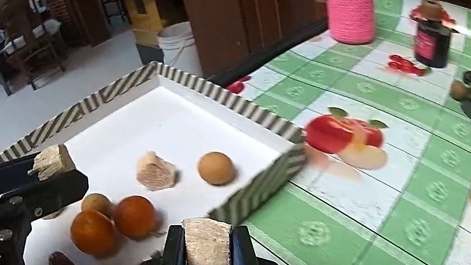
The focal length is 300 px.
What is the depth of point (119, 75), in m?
2.438
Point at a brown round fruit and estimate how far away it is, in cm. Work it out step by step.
Pixel: (135, 214)
Endpoints: (130, 196), (138, 238)
Apparent span = √((138 − 130)² + (238 − 196)²) = 43 px
True span ≈ 3.1 cm
Distance from the camera = focal length × true span ÷ apparent span = 300 × 3.1 ÷ 43 = 21.6 cm
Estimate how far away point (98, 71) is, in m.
2.664
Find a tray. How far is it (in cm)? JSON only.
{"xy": [162, 110], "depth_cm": 34.3}
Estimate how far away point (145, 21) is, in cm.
208.3
